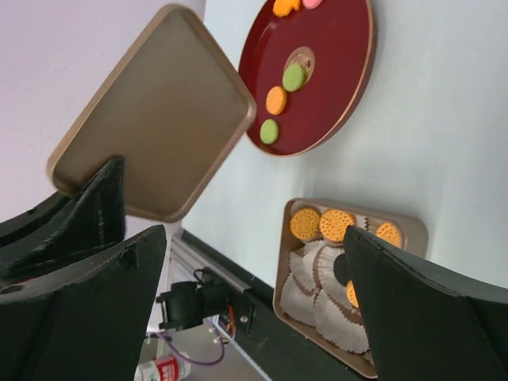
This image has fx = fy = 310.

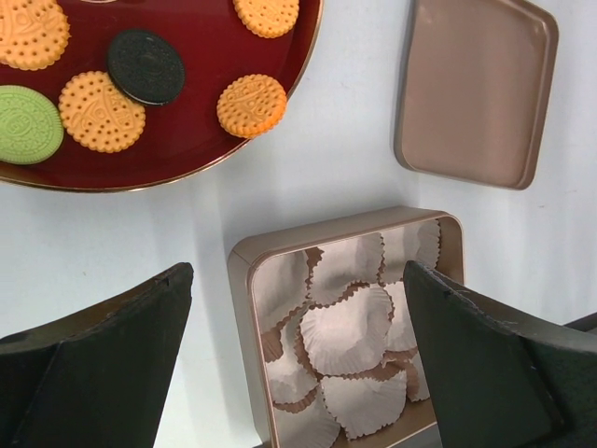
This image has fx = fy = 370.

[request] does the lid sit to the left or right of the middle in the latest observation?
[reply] right
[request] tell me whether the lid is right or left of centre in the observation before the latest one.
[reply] left
